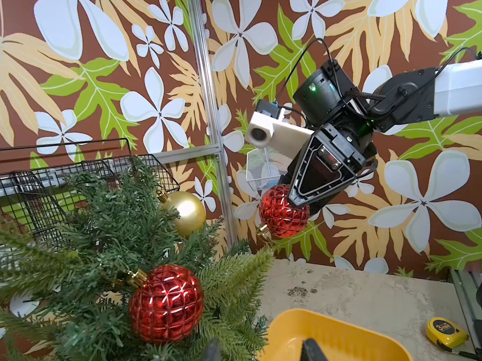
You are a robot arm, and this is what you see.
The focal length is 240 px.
Q1. Measuring in pixels up from the bottom edge of the photo, is the gold ball at a greater height than the faceted red ornament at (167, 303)?
A1. Yes.

Q2. To tow the faceted red ornament closer to the centre of the photo, which side of it should the rope be tied to, right or left?
A2. Right.

Q3. If they were matching objects, which would take up more pixels in this wrist-camera shot, the gold ball or the faceted red ornament?
A3. The faceted red ornament.

